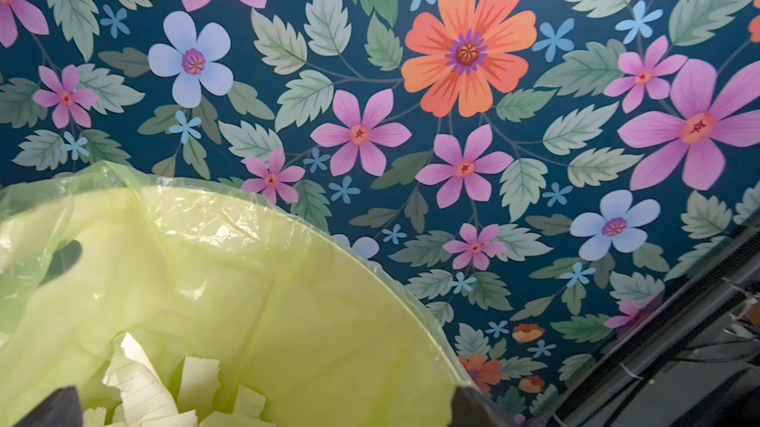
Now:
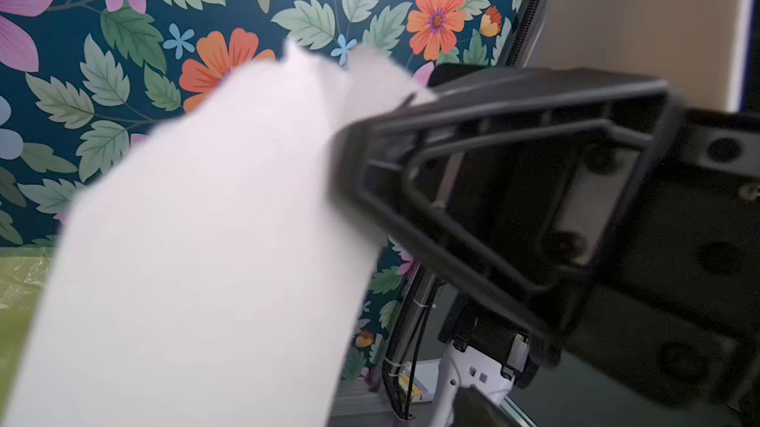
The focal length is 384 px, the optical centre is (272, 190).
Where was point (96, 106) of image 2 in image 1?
[310, 54]
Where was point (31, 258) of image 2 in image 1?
[243, 201]
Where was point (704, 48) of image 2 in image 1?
out of view
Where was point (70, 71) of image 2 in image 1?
[294, 11]
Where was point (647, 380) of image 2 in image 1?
moved
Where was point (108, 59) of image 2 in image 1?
[335, 2]
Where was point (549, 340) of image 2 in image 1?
moved
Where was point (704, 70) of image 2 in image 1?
out of view
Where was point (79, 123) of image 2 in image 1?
[288, 70]
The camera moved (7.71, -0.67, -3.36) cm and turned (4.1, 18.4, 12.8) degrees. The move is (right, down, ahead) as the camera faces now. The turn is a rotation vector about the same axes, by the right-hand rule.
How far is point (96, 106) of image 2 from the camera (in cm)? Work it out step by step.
Same point in image 1: (310, 54)
Lens distortion: small, but non-square pixels can throw off triangulation
Estimated depth ≈ 40.4 cm
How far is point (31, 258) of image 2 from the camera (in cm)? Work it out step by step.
Same point in image 1: (243, 201)
Lens distortion: small
With the camera's turn undone = (243, 201) rotated by (-4.1, -18.4, -12.8) degrees = (119, 252)
Shift in x = 119 − 31 = 88 px
Pixels from centre = 119 − 272 = -153 px
Depth = (focal length × move right − pixels from centre × move ahead) ÷ shift = (384 × 7.71 − (-153) × (-3.36)) ÷ 88 = (2960.64 − 514.08) ÷ 88 = 2446.56 ÷ 88 = 27.8 cm
